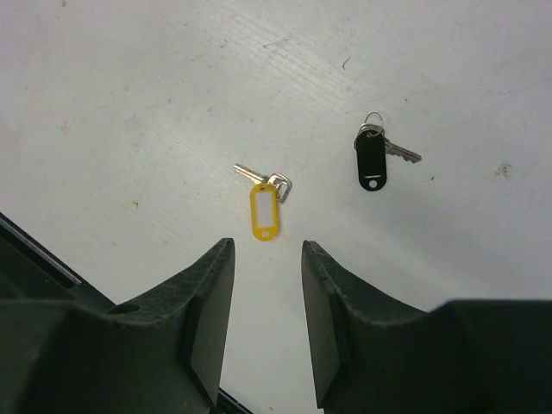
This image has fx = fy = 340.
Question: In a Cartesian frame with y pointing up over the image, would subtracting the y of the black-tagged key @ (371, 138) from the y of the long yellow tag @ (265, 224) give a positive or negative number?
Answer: negative

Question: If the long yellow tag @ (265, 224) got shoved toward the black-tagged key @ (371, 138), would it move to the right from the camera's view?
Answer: yes

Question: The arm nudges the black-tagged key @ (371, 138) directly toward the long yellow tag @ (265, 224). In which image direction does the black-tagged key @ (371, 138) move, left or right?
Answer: left

